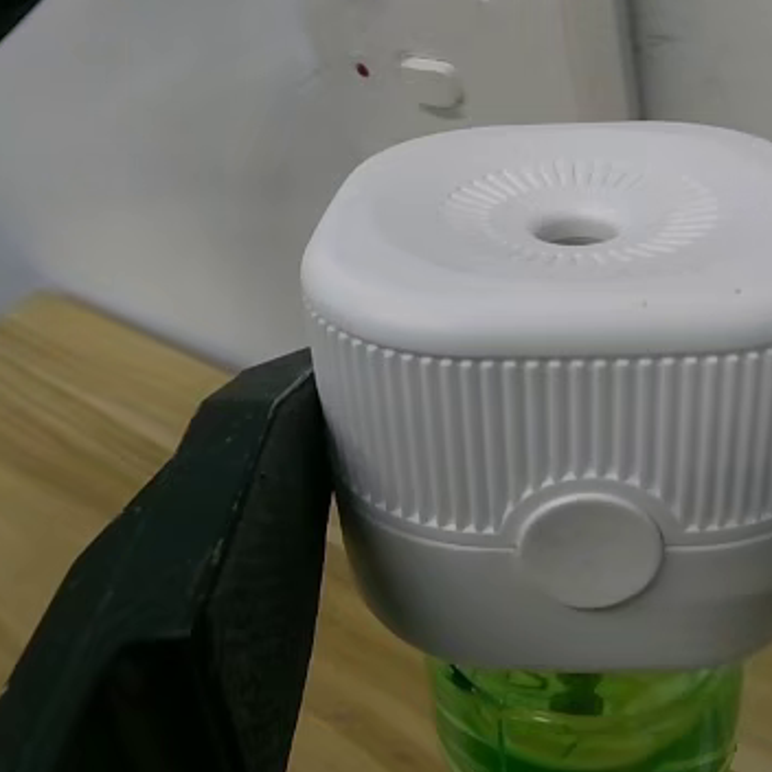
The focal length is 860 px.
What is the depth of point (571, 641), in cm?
8.1
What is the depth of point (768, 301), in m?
0.07
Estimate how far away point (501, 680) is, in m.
0.09
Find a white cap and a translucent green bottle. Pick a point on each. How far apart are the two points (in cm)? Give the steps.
White cap: pixel (586, 332), depth ≈ 7.0 cm
Translucent green bottle: pixel (529, 738), depth ≈ 9.5 cm
Gap across the image ≈ 4.7 cm
Depth gap = 9.5 - 7.0 = 2.5 cm
Distance = √(gap across the image² + depth gap²) = √(4.7² + 2.5²) = 5.3 cm
